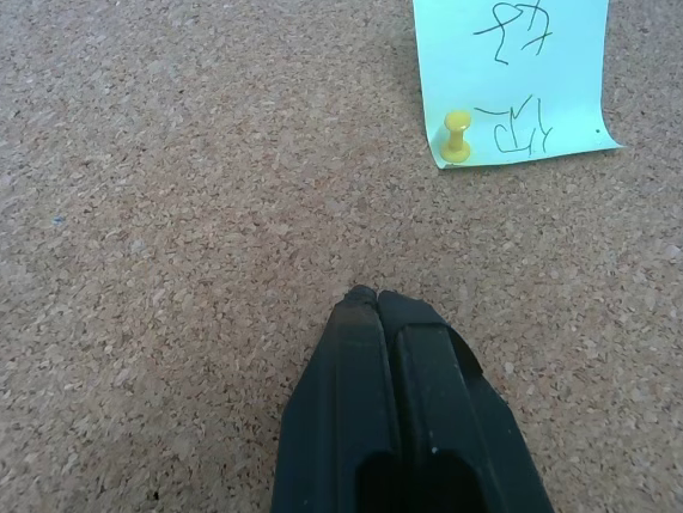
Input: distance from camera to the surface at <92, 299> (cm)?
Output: 10.6
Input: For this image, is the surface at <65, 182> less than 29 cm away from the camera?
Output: Yes
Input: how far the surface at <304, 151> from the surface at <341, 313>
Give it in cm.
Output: 5.9
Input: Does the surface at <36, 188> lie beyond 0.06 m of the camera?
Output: Yes
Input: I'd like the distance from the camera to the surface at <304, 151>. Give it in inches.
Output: 5.1
